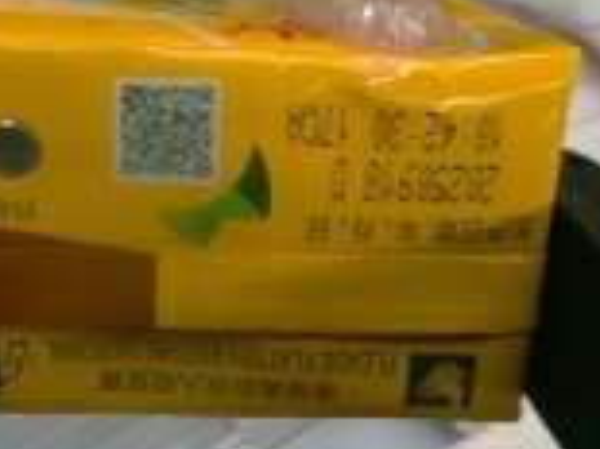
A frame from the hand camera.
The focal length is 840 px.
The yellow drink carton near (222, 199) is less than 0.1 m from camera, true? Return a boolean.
True
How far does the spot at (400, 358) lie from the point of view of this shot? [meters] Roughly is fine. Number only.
0.09
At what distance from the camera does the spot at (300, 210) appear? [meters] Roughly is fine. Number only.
0.08
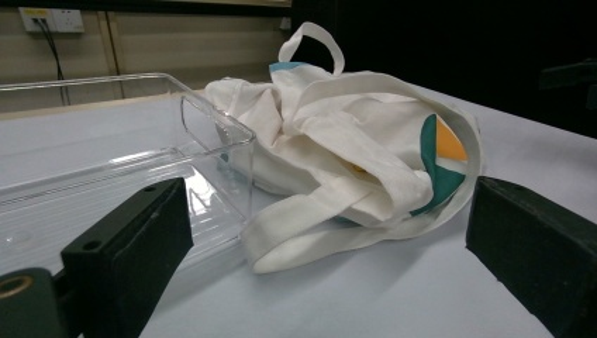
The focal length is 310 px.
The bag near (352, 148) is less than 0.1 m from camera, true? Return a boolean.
False
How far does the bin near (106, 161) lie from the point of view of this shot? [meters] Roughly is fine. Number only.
0.28
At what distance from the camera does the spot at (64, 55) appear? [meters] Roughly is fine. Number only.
1.18
